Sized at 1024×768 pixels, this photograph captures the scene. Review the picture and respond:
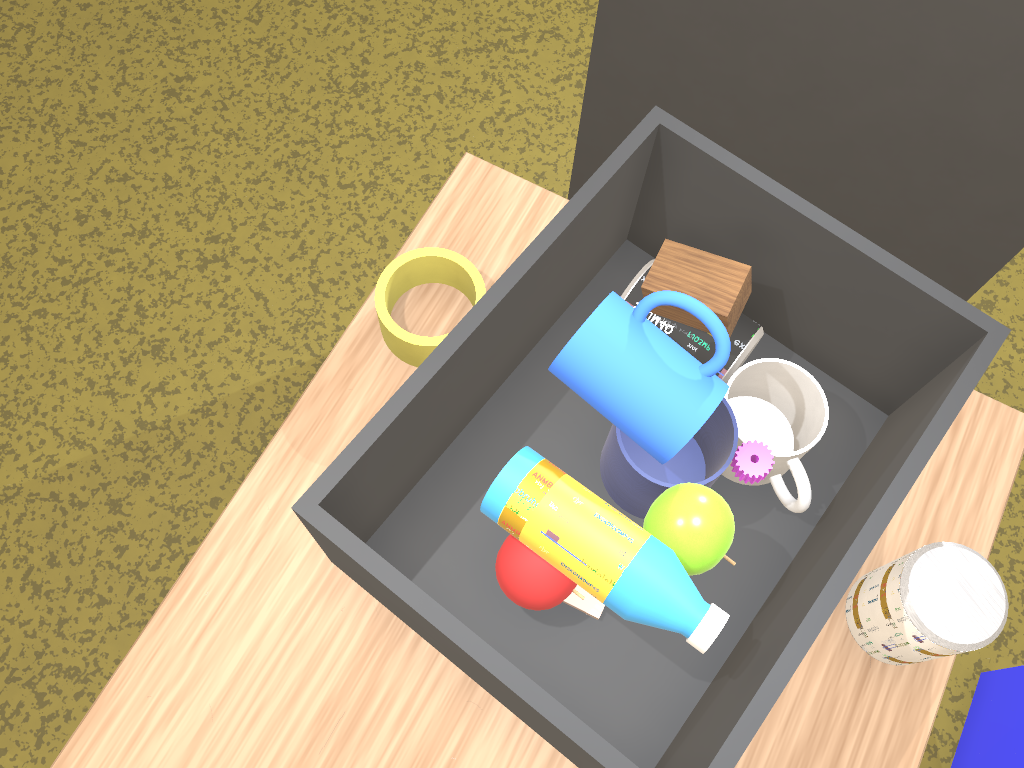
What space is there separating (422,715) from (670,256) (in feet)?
1.297

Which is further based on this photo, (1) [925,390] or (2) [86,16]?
(2) [86,16]

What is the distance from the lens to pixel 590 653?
70.7 centimetres

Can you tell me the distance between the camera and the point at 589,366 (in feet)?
2.039

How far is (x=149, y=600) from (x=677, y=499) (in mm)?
1085

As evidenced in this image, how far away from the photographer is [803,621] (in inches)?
21.91

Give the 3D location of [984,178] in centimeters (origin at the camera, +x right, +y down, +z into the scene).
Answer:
(54.0, -23.5, 105.2)

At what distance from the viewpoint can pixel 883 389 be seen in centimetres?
76.5

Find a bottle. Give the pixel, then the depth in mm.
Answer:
(599, 548), 584 mm

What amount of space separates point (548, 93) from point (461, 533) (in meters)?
1.295

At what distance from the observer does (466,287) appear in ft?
2.643

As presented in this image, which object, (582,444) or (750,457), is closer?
(750,457)

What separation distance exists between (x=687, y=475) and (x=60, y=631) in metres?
1.101

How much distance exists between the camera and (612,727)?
68.7 centimetres

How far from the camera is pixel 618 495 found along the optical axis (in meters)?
0.734

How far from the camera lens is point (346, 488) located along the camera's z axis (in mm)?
602

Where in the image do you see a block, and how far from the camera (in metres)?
(699, 282), 0.697 metres

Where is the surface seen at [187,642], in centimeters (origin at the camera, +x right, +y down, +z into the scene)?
(-24.8, 19.7, 70.3)
